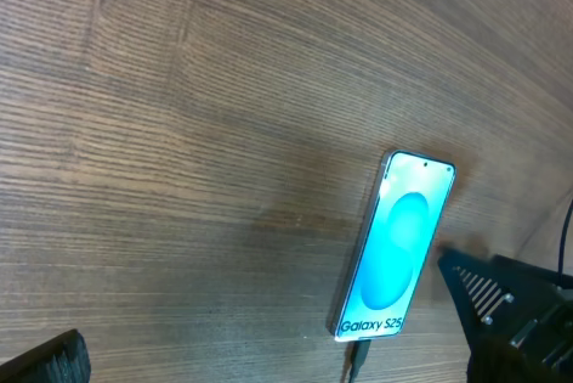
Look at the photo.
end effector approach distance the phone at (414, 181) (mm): 186
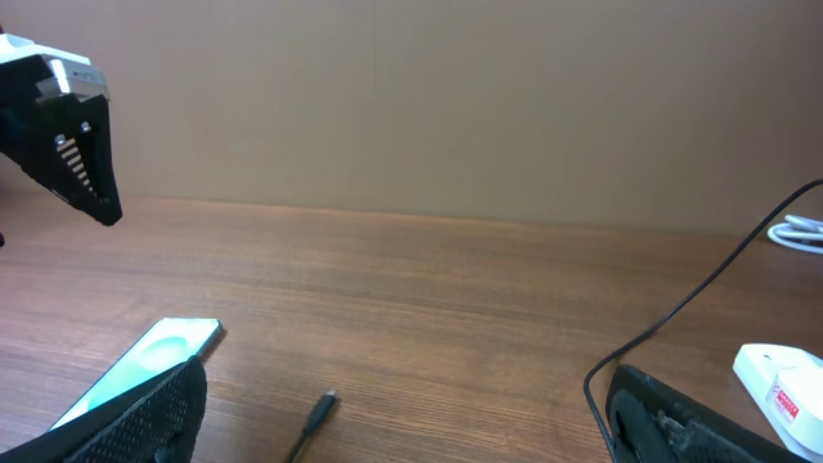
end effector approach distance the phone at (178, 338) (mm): 233
